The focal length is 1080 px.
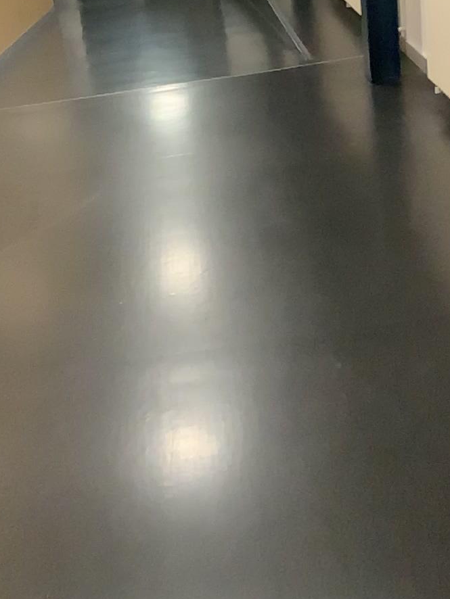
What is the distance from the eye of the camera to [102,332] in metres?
3.20

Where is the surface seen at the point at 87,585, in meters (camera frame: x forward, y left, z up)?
(2.17, 0.28, -0.57)

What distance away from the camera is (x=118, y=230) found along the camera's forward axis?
395 cm

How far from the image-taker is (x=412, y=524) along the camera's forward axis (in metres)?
2.22

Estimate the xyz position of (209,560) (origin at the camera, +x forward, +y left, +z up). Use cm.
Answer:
(220, 3, -53)

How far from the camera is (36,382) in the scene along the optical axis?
9.74ft

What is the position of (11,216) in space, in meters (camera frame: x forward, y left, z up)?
(4.27, 0.86, 0.34)

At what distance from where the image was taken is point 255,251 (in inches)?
142

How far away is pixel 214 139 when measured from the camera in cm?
480

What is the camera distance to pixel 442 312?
3.05 metres

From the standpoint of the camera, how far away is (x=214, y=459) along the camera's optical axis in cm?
253

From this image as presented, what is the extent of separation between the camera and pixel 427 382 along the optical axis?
2708 mm
